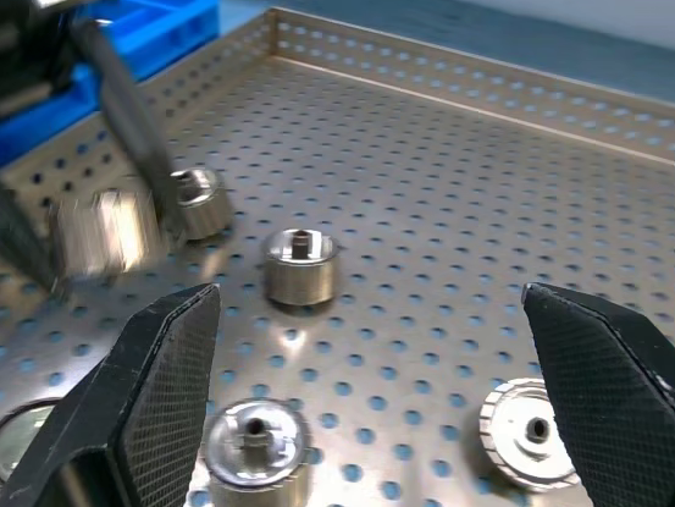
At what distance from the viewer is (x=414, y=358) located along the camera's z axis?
8.62 inches

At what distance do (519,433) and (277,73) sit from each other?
333mm

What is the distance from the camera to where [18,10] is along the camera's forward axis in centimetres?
14.2

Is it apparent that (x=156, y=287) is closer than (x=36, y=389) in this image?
No

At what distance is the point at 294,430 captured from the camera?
0.534 ft

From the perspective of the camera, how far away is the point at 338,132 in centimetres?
34.6

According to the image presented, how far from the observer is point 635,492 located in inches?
2.70

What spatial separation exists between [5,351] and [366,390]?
0.15 meters

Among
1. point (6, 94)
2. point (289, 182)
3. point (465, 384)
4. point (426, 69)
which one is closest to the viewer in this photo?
point (6, 94)

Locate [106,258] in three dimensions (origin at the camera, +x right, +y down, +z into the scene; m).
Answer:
(-0.072, 0.002, 0.147)

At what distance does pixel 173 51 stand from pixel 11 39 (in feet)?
0.60

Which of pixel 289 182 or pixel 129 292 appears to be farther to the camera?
pixel 289 182

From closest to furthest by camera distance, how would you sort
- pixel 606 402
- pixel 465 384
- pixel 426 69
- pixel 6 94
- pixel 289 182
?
pixel 606 402
pixel 6 94
pixel 465 384
pixel 289 182
pixel 426 69

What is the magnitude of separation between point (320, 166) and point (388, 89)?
13.3 centimetres

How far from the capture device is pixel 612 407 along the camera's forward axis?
7.4cm

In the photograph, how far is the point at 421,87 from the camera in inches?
15.76

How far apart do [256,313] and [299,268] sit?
33 mm

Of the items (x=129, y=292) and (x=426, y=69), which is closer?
(x=129, y=292)

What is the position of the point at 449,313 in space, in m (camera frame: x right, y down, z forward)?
(0.055, 0.030, 0.242)

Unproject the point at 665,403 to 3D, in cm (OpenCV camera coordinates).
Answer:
(4.2, 1.9, 6.3)

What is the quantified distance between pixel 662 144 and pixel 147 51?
14.73 inches

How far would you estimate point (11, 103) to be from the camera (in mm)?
163

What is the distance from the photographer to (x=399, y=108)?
384mm
